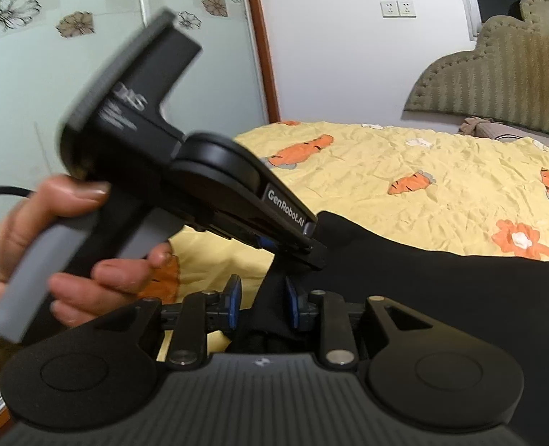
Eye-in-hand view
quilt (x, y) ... x=414, y=159
